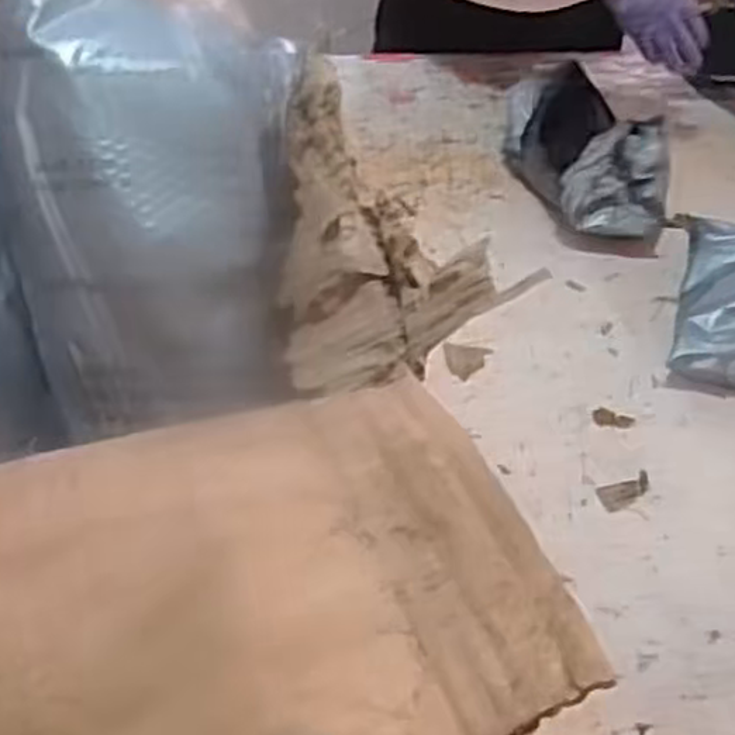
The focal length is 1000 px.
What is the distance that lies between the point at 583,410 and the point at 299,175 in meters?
0.604

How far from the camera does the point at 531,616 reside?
0.258 meters

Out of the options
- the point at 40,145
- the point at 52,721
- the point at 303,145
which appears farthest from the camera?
the point at 303,145

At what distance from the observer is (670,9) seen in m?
1.153

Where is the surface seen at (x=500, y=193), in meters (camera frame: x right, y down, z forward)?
(0.157, -0.205, 1.166)

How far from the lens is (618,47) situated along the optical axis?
1.424 metres

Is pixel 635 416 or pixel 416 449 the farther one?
pixel 635 416

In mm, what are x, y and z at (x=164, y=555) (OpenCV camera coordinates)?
(-57, 52, 284)

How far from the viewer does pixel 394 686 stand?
9.74 inches

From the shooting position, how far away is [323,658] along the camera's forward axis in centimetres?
25.4

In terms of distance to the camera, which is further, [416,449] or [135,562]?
[416,449]

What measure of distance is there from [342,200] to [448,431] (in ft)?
0.458

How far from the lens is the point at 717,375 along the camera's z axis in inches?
38.04

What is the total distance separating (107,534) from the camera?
0.289m

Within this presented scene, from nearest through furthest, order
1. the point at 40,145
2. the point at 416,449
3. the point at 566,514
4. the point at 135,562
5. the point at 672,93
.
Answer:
the point at 135,562
the point at 416,449
the point at 40,145
the point at 566,514
the point at 672,93

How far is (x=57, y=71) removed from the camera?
409 millimetres

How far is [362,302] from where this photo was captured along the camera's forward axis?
0.396m

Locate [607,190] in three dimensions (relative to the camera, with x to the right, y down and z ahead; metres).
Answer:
(0.272, -0.200, 1.117)

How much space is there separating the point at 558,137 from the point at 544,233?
0.471 feet

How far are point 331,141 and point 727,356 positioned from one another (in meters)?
0.646

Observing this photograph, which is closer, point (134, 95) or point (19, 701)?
point (19, 701)

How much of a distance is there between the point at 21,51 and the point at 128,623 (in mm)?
257

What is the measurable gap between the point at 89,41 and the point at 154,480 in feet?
0.690
